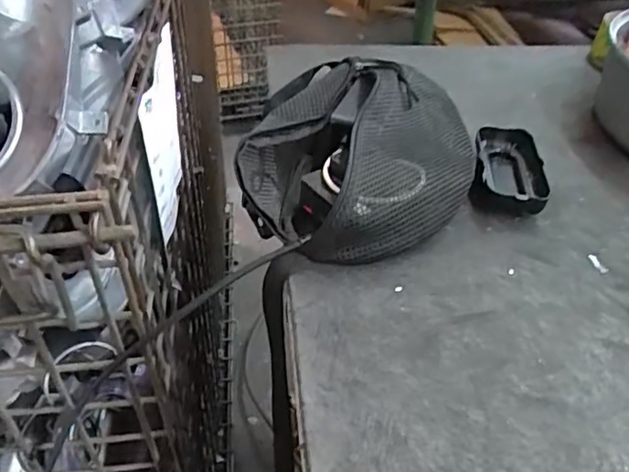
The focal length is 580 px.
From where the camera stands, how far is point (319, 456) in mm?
316

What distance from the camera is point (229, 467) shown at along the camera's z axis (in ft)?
3.377

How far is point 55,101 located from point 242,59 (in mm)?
2005

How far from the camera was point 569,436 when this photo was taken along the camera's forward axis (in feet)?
1.097

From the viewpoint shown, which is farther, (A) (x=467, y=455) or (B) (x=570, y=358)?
(B) (x=570, y=358)

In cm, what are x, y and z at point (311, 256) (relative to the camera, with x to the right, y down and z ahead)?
(-0.2, 1.5, 42.1)

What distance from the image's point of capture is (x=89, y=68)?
0.462 m

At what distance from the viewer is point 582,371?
0.367 m

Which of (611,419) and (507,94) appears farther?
(507,94)

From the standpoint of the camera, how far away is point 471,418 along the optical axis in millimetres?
340

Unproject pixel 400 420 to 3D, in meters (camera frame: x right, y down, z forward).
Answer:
(0.050, 0.106, 0.335)

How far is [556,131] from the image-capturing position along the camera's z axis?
0.574 m

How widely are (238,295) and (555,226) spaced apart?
104.0 centimetres

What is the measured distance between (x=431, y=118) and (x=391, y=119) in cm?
4.7

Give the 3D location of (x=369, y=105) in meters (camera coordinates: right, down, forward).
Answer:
(0.044, -0.104, 0.465)

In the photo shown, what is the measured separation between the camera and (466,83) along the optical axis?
647mm

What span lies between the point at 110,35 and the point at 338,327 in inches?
10.77

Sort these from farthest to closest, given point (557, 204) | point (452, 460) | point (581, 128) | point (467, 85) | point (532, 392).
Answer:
point (467, 85), point (581, 128), point (557, 204), point (532, 392), point (452, 460)

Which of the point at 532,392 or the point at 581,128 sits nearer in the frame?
the point at 532,392

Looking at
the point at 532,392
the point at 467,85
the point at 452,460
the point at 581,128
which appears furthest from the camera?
the point at 467,85

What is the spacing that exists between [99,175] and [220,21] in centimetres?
193.2

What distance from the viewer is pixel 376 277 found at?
1.373ft

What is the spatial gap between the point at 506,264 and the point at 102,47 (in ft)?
1.135
